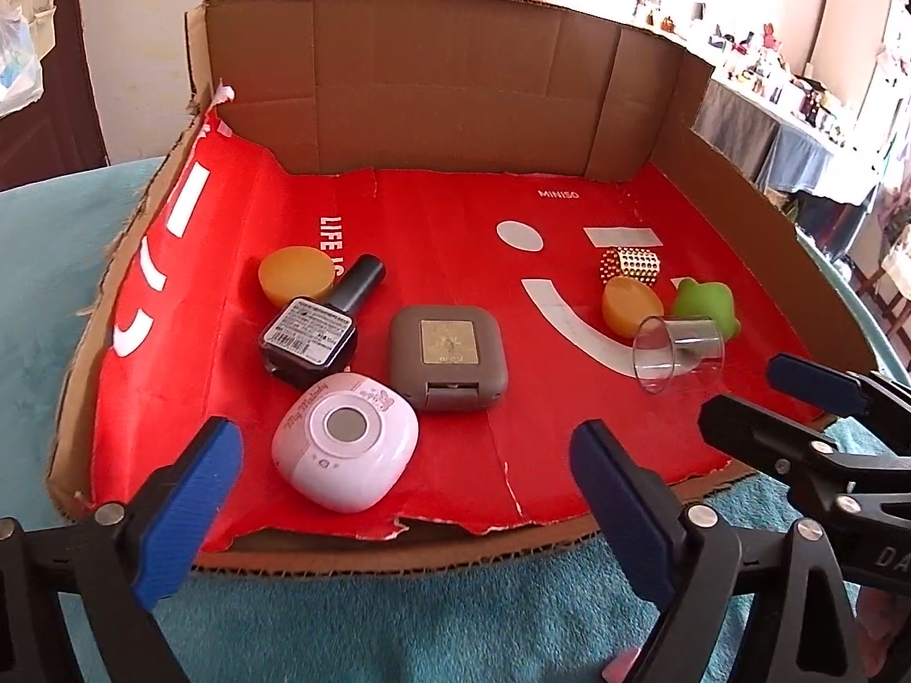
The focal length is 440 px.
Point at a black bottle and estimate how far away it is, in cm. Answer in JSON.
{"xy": [319, 329], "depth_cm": 17.8}
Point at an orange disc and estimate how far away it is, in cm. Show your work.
Position in the image: (294, 274)
Edge pixels: (259, 283), (333, 264)
Size in the image = sqrt((333 - 259)^2 + (283 - 264)^2) = 76 px
Physical size ≈ 3.8 cm
Distance = focal length * physical size / size in the image = 440 * 3.8 / 76 = 22.0 cm
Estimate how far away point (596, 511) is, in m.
0.085
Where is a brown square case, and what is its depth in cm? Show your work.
Position in the image: (448, 357)
Edge pixels: (388, 358), (504, 358)
Size in the image = 504 - 388 = 116 px
Physical size ≈ 4.8 cm
Distance = focal length * physical size / size in the image = 440 * 4.8 / 116 = 18.2 cm
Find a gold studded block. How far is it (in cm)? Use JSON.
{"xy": [631, 264], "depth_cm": 22.8}
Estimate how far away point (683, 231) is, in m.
0.282
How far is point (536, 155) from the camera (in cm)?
31.4
